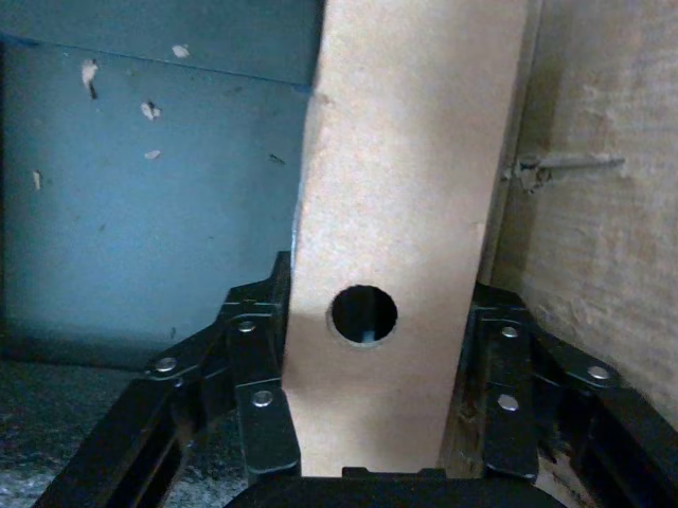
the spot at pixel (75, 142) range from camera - 0.247 m
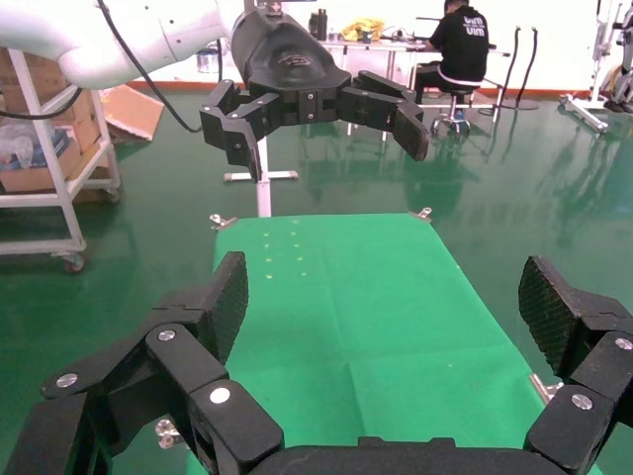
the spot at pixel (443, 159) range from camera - 3.227 m
